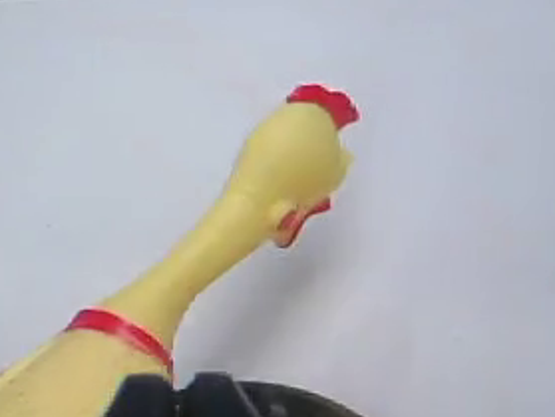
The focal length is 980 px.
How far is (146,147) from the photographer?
2.156 ft

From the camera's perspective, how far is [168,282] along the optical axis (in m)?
0.419

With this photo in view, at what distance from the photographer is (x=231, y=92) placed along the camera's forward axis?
655 mm

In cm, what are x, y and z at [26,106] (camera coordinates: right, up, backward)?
(-19.3, 8.0, -74.4)

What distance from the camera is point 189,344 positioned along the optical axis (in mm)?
546

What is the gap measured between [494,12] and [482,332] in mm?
214

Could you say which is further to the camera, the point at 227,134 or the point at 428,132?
the point at 227,134

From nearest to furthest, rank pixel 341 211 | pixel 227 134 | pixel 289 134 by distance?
pixel 289 134, pixel 341 211, pixel 227 134

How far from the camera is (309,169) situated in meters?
0.454

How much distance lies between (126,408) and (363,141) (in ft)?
1.597

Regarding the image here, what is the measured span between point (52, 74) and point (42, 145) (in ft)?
0.252

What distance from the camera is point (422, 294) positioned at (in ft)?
1.663

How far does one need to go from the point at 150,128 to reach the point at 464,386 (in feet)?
0.977

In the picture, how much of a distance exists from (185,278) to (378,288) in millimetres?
133

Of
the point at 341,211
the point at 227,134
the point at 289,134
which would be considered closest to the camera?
the point at 289,134

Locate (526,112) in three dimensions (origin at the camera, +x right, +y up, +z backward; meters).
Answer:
(0.132, 0.052, -0.549)

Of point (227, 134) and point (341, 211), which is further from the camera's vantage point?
point (227, 134)

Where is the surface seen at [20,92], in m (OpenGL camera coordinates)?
(-0.202, 0.092, -0.758)

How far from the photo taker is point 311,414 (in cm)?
47.8

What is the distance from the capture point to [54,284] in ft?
2.021

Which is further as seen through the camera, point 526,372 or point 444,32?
point 444,32

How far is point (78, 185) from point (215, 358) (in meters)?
0.194

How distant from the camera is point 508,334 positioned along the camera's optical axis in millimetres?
477
